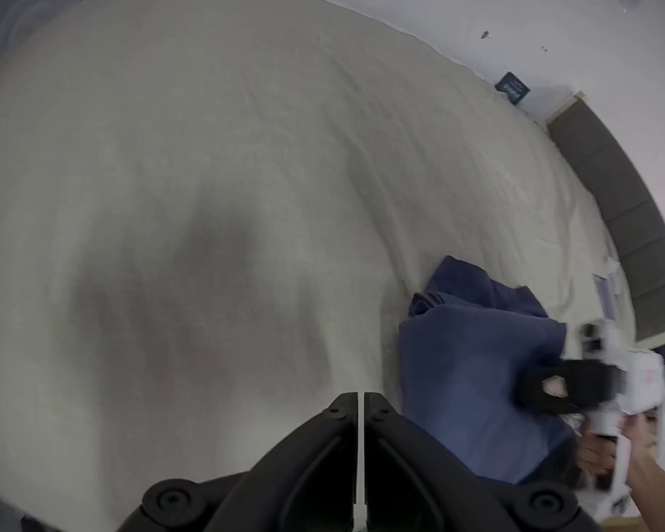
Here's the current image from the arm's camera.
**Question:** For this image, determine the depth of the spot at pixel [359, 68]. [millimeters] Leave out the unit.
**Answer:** 291

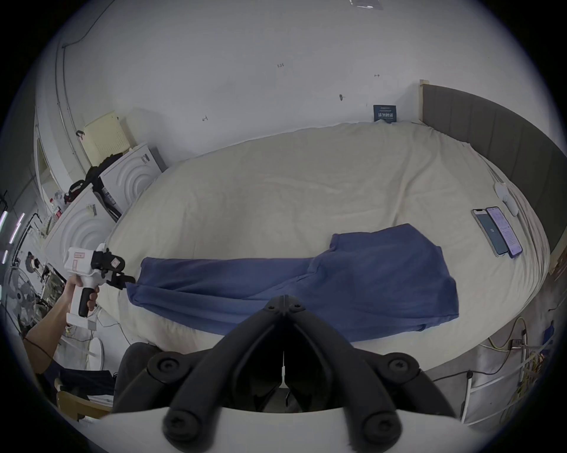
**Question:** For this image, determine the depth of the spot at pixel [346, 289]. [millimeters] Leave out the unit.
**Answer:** 228

